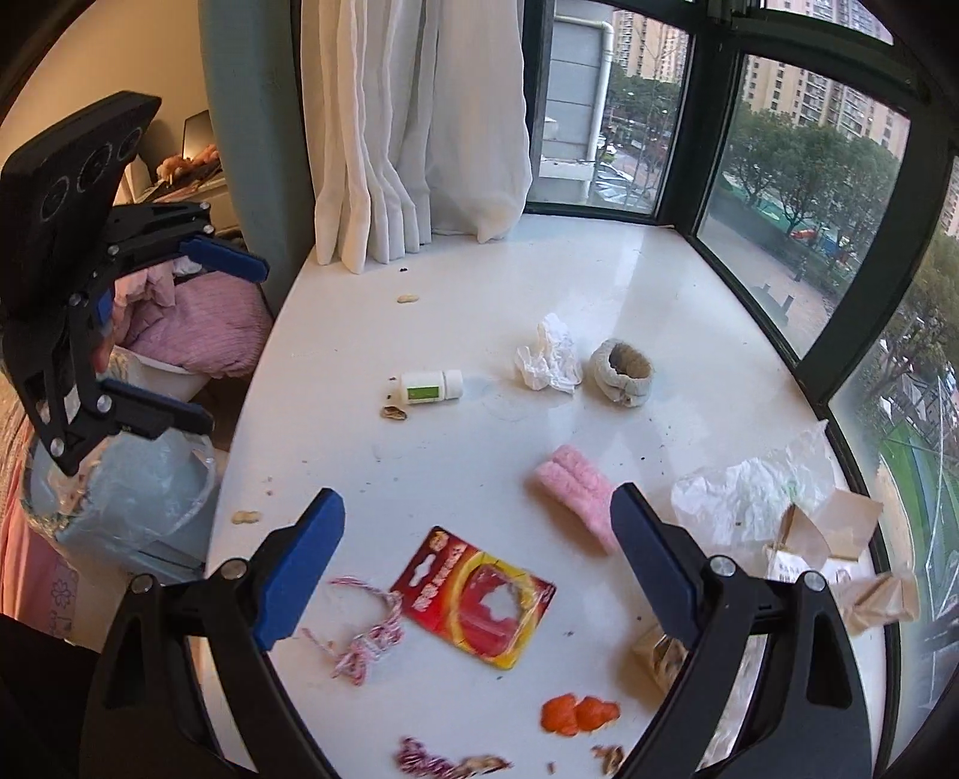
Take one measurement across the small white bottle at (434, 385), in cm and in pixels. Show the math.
True size ≈ 6.3 cm
Endpoints: (400, 389), (463, 382)
Size in the image = √((463 − 400)² + (389 − 382)²) = 63 px
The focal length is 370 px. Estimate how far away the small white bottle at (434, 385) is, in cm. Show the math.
Distance from the camera = focal length × true size ÷ size in the image = 370 × 6.3 ÷ 63 = 37.0 cm
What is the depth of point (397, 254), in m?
0.559
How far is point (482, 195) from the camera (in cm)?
53.5
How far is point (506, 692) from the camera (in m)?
0.212
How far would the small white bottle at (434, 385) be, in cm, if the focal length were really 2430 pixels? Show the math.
Distance from the camera = focal length × true size ÷ size in the image = 2430 × 6.3 ÷ 63 = 243.0 cm
